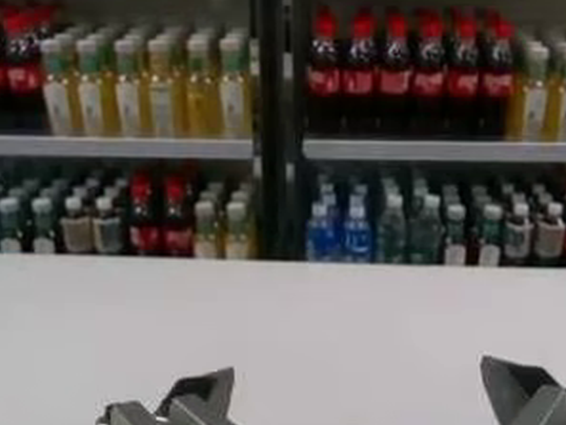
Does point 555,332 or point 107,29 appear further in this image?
point 107,29

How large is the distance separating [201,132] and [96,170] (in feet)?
1.31

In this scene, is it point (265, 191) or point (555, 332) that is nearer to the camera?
point (555, 332)

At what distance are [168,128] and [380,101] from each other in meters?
0.45

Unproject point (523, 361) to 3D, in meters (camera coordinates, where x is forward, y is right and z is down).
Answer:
(0.475, 0.189, 0.117)

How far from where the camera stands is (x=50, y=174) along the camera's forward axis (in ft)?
5.33

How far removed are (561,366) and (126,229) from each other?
113.0 centimetres

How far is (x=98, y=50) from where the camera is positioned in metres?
1.34

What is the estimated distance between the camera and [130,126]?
136.8cm

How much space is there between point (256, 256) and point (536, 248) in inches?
24.63

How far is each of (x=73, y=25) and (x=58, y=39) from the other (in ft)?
0.67

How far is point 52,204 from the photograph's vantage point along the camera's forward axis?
4.780ft

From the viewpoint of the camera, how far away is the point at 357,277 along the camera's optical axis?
1.992 feet

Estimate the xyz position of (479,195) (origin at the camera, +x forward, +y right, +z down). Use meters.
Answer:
(1.417, 0.452, -0.039)

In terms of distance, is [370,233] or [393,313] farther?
[370,233]

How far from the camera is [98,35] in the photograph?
1382mm

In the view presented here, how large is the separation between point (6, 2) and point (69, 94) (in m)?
0.37

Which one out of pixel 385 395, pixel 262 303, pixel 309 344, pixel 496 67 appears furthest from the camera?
pixel 496 67

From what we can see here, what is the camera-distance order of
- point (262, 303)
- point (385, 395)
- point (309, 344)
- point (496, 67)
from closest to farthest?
point (385, 395) → point (309, 344) → point (262, 303) → point (496, 67)

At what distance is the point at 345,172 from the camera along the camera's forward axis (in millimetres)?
1563

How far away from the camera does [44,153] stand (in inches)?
54.42

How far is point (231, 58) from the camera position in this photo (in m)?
1.31

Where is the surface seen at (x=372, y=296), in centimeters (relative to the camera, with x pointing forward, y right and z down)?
(57.1, 8.3, 7.7)
